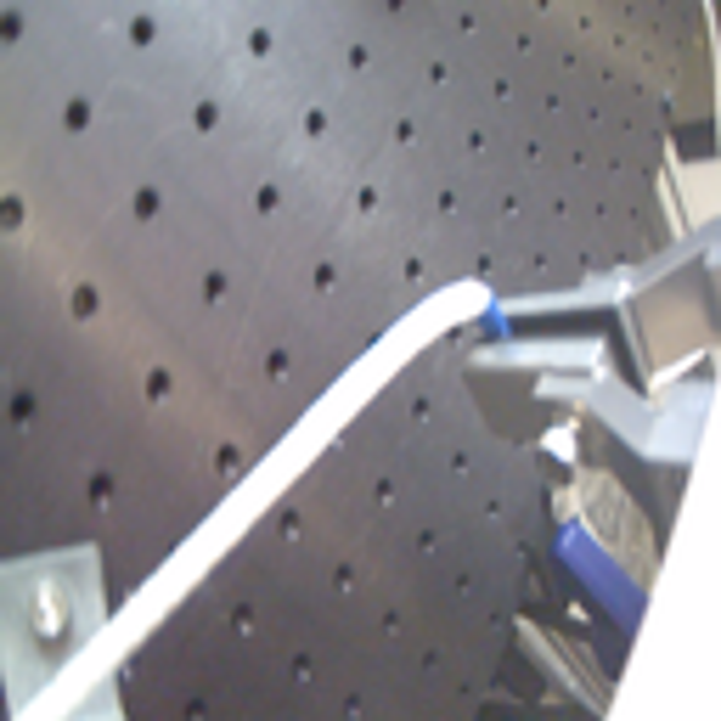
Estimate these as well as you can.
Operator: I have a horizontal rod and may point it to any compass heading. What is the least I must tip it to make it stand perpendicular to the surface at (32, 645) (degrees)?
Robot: 87
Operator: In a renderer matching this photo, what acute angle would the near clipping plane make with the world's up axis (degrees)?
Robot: 54
